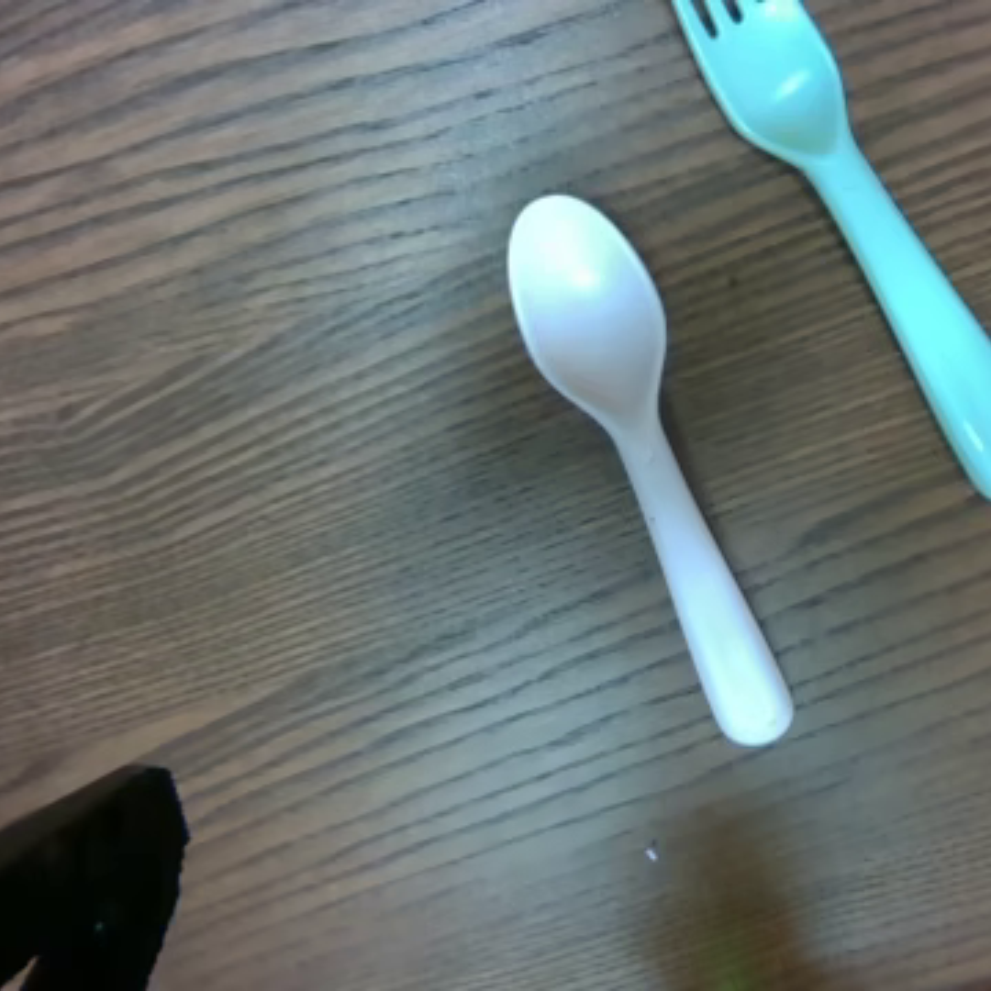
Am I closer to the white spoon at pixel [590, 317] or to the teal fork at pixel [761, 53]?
The white spoon is nearest.

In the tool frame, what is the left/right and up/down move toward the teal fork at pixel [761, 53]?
Move 3.5 cm right and 7.7 cm up.

